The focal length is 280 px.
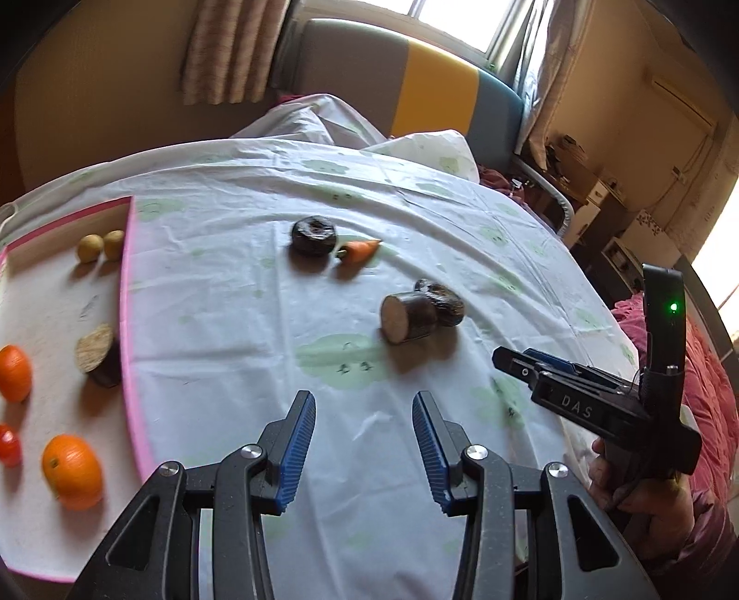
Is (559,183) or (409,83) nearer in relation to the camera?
(409,83)

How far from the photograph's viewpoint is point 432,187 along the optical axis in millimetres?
426

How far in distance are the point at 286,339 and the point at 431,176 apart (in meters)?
0.431

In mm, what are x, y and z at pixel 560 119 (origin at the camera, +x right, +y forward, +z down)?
(1405, 1255, -1449)

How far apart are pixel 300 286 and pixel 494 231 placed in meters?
0.335

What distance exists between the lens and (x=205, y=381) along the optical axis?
0.152 m

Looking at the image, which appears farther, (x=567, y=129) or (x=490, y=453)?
(x=567, y=129)

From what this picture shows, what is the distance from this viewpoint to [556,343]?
0.903 ft

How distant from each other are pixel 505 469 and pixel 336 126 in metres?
0.825

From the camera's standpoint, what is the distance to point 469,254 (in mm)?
326

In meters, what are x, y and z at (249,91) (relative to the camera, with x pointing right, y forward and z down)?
(-0.395, 0.682, -0.807)

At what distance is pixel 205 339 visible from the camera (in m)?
0.168

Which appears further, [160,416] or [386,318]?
[386,318]

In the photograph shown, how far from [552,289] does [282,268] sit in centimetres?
37.0

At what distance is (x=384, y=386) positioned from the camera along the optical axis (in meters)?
0.186

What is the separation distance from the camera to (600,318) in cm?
36.9

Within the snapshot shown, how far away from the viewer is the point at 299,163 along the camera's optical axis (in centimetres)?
35.3
